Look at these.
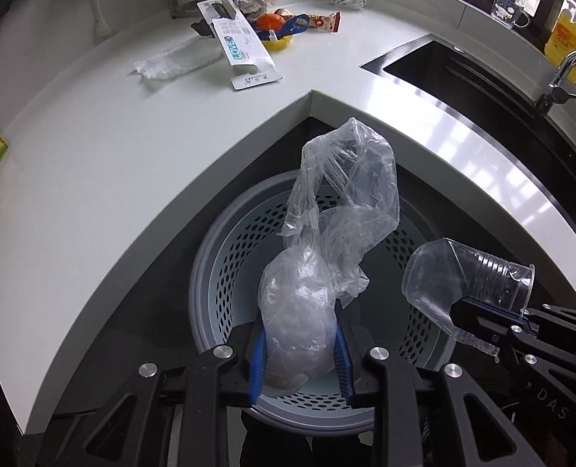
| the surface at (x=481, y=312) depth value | 10.8cm |
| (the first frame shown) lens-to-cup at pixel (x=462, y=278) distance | 13.6cm |
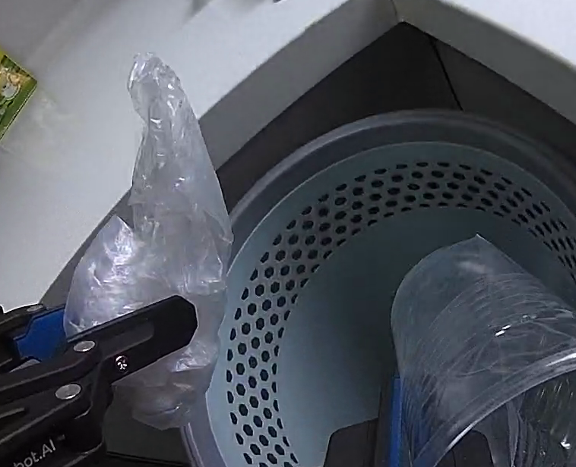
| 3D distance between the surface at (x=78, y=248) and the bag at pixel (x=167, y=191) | 16.4cm |
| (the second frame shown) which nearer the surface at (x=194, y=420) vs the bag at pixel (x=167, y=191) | the bag at pixel (x=167, y=191) |
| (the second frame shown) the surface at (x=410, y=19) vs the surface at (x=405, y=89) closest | the surface at (x=410, y=19) |
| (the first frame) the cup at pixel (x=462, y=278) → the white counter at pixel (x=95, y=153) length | 34.2cm |
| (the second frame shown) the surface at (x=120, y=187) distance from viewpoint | 28.0cm |
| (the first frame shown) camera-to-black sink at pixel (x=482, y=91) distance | 39.0cm |
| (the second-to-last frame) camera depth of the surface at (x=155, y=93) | 23.3cm |
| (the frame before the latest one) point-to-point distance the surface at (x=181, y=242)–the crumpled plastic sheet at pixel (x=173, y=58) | 29.6cm |
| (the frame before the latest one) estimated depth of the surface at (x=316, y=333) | 8.8cm |
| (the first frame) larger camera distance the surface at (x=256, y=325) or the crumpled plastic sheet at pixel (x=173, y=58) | the crumpled plastic sheet at pixel (x=173, y=58) |
